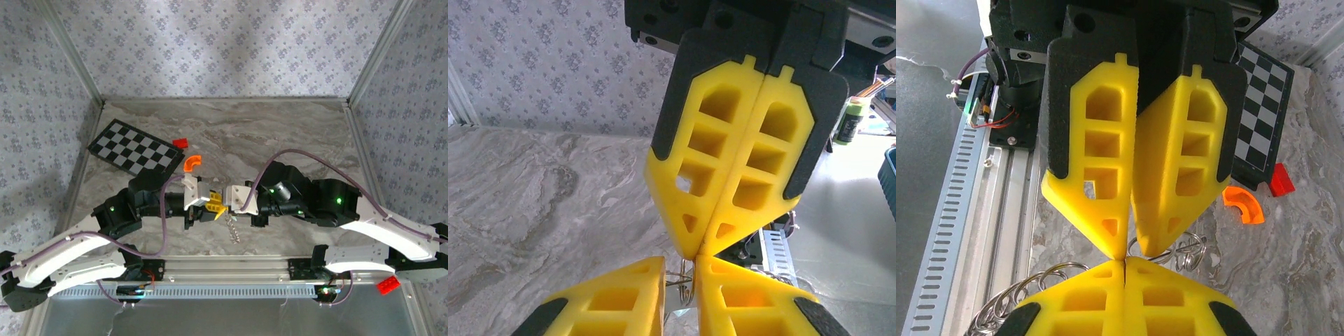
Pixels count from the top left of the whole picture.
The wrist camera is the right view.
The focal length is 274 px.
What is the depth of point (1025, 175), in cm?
42.6
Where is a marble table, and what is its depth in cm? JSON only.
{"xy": [1309, 266], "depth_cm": 49.1}
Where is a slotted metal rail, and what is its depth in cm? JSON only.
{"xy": [959, 232], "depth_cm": 37.0}
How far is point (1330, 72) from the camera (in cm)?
75.4
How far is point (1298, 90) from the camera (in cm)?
71.1
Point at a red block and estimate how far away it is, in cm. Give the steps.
Location: (1281, 180)
Opposite edges: (1274, 169), (1285, 194)
Size in the image = √((1285 - 1274)² + (194 - 169)²) = 27 px
Physical size ≈ 5.2 cm
Distance from the camera = focal length × physical size / size in the image = 274 × 5.2 / 27 = 52.8 cm
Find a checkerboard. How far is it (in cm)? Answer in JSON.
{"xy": [1263, 105], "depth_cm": 58.4}
